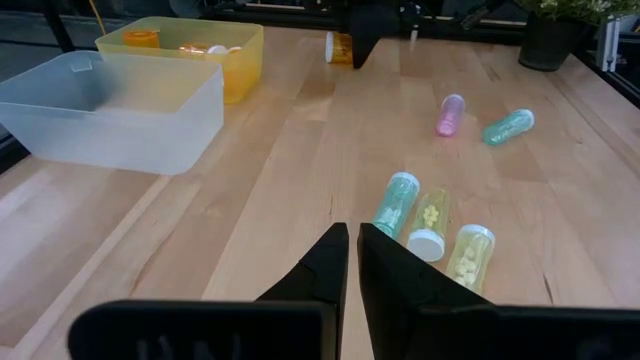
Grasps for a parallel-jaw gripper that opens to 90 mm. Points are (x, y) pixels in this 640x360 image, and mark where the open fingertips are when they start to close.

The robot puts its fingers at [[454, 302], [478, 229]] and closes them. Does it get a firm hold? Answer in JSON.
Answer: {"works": true}

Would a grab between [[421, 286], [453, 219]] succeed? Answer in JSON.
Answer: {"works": false, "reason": "slips"}

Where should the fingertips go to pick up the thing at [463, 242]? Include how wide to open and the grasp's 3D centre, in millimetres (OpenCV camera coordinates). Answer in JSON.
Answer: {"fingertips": [[464, 220], [472, 313]], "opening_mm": 87, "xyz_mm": [111, 60, 246]}

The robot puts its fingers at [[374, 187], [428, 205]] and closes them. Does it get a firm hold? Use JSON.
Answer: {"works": true}

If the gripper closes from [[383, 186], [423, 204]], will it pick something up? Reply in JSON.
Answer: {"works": true}

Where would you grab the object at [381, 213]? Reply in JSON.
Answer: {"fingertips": [[374, 193], [424, 209]]}

